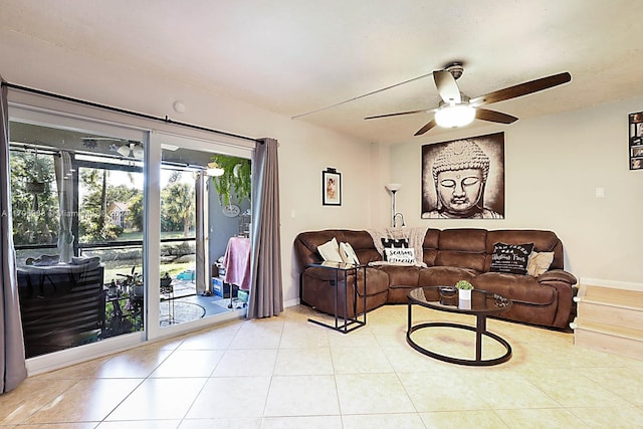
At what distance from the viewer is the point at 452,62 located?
2744mm

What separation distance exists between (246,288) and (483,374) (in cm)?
262

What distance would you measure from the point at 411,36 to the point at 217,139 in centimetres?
221

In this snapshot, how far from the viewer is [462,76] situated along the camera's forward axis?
3.04m

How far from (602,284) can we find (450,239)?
1.80 metres

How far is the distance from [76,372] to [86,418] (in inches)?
28.6

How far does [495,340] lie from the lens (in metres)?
3.02

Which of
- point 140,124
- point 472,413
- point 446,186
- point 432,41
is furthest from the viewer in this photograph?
point 446,186

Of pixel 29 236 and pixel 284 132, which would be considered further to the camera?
pixel 284 132

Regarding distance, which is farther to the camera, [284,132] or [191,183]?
[284,132]

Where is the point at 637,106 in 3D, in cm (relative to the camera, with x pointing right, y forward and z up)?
(366, 362, 125)

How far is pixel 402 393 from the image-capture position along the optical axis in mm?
2150

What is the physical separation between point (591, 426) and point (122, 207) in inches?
150

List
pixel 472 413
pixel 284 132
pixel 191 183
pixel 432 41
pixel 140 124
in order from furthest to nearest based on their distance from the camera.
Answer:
pixel 284 132 > pixel 191 183 > pixel 140 124 > pixel 432 41 > pixel 472 413

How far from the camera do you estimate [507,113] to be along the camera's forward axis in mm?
4117

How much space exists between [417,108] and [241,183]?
93.8 inches

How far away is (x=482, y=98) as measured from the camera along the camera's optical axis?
261 cm

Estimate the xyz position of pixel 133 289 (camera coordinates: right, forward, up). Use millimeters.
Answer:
(-1808, 2998, -723)

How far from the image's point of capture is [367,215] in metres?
5.68

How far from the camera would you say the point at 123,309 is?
294cm

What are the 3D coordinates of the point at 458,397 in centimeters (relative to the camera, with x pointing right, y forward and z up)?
(92, 210, -123)

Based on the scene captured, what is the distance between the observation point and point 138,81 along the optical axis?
2.91 m
